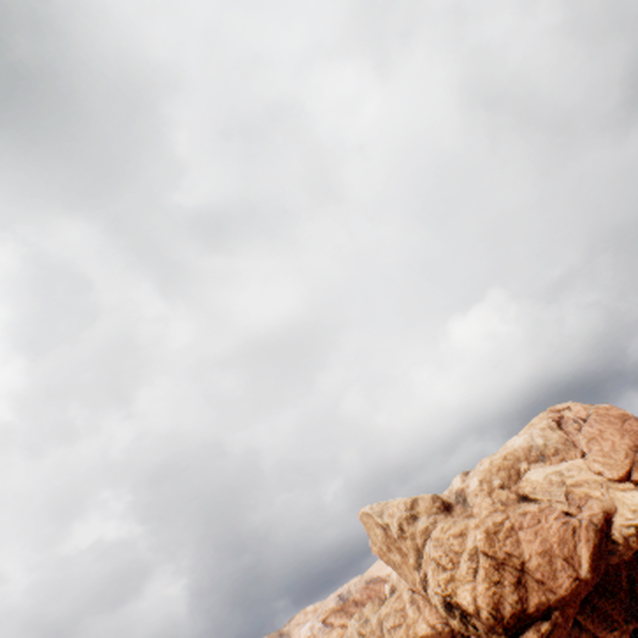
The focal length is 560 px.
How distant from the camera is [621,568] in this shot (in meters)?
72.4

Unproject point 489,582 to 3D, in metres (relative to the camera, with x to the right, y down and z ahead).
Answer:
(21.91, 32.56, 67.50)

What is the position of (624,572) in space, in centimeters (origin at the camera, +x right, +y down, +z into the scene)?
(4285, 3485, 7258)

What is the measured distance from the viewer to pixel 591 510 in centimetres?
7151

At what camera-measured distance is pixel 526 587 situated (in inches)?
2635

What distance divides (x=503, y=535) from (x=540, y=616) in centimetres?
1016

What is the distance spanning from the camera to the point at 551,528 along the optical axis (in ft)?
226

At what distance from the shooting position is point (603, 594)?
7173 cm

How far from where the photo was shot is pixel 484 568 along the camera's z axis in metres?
68.2

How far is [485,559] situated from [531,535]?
6.70 metres

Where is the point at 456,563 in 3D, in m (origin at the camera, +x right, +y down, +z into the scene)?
(18.67, 31.61, 71.29)

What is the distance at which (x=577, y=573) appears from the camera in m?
65.8

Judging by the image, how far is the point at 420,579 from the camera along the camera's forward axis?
77.4 m

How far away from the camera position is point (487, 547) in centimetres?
6856
